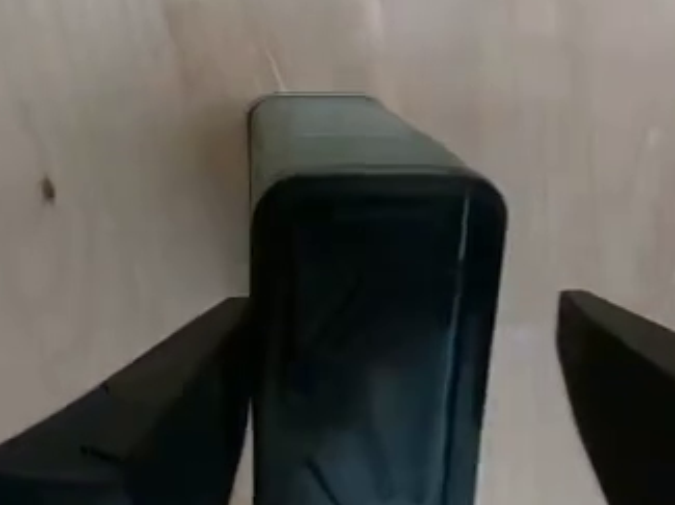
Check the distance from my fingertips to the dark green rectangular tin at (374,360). 25 millimetres
